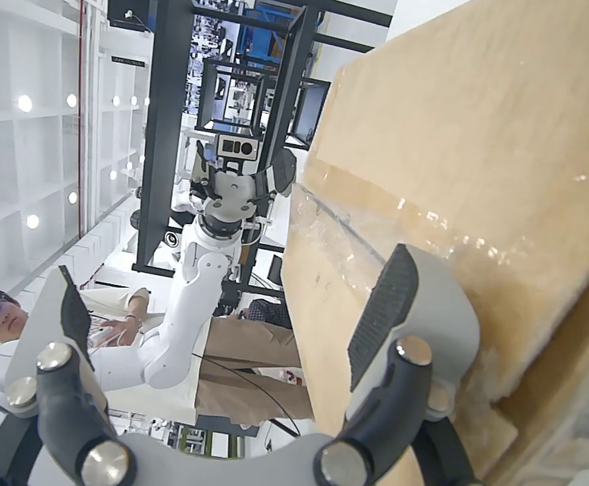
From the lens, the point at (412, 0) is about 54.7 centimeters away.
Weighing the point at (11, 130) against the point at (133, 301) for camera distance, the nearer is the point at (133, 301).
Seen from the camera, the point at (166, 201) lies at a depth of 99.3 centimeters.
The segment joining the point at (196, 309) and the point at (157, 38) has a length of 62.1 centimeters.
